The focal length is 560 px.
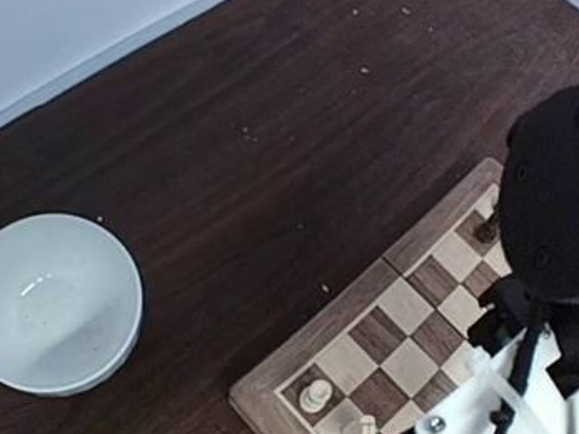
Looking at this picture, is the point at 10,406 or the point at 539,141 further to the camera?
the point at 10,406

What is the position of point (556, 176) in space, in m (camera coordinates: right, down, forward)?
(0.072, -0.010, 0.141)

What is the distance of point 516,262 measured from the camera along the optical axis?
151 millimetres

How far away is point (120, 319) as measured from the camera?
13.36 inches

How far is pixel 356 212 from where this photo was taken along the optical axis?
0.443m

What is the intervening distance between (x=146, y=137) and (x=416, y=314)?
0.851 feet

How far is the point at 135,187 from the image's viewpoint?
1.421ft

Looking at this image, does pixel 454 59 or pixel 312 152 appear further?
pixel 454 59

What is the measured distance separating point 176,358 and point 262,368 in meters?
0.063

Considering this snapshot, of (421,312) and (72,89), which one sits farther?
(72,89)

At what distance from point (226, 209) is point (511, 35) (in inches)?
15.20

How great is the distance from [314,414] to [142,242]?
0.179 m

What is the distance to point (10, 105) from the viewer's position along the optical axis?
0.465 m

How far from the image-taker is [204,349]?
37.6 cm

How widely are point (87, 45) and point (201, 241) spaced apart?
0.236 m

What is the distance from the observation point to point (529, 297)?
0.223 m

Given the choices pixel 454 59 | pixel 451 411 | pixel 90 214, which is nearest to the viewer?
pixel 451 411

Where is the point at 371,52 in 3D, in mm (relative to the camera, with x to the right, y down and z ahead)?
(83, -160, 536)

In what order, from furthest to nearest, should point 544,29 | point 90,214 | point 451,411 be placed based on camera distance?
point 544,29 → point 90,214 → point 451,411

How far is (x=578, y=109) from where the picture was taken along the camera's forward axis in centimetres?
13.5

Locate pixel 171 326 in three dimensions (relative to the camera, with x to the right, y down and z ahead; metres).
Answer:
(-0.081, 0.077, 0.382)

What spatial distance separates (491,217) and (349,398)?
0.567 feet

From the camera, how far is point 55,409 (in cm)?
34.1
